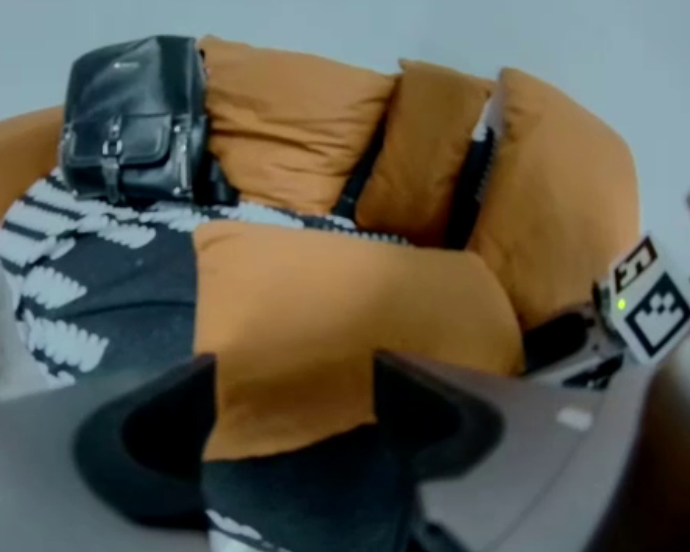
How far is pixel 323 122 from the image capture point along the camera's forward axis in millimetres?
356

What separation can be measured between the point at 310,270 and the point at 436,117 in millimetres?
356

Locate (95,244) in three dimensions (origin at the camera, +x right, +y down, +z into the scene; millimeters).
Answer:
(-336, -32, 209)

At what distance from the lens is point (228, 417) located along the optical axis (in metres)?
0.115

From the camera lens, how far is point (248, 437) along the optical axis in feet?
0.388

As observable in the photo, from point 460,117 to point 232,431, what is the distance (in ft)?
1.618

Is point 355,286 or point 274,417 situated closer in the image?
point 274,417

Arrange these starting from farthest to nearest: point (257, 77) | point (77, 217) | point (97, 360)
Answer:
1. point (257, 77)
2. point (77, 217)
3. point (97, 360)

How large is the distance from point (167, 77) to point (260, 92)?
0.562 feet

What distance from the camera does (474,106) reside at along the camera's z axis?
334mm

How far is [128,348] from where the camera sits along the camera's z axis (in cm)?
16.2

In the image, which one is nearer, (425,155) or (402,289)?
(402,289)

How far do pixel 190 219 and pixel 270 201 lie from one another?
0.144 m

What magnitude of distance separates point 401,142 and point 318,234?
279 millimetres

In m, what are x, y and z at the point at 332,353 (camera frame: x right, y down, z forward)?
(-0.007, 0.049, 0.147)

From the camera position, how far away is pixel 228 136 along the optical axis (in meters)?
0.361

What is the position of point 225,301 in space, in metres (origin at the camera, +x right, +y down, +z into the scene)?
(-0.079, 0.019, 0.144)

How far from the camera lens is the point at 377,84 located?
0.340m

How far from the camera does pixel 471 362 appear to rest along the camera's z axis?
192mm

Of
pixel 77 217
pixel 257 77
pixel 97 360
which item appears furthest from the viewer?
pixel 257 77

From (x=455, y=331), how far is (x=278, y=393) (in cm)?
14.8

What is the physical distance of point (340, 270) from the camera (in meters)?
0.182

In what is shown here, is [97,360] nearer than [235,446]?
No
